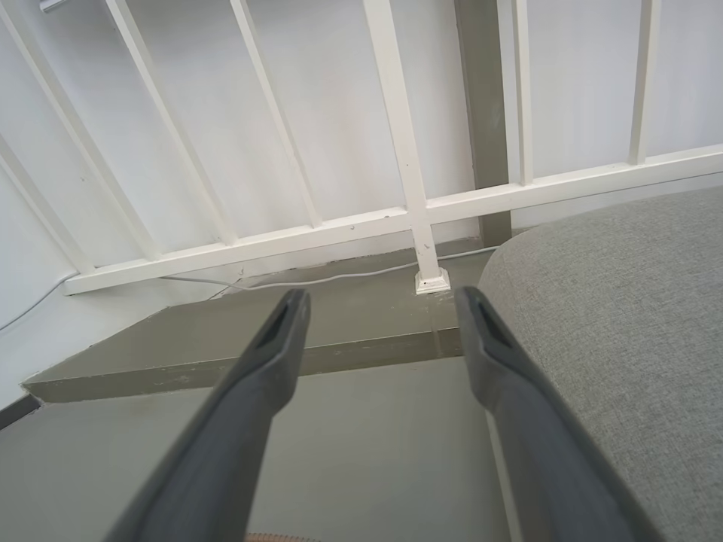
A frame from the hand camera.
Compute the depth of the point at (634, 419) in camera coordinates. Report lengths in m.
0.19m
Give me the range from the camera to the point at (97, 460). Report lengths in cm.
71cm
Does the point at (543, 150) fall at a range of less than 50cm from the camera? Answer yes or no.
no
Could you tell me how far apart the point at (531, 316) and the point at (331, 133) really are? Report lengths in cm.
71cm
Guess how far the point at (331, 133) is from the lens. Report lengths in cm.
87cm
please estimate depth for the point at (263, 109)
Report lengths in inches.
33in
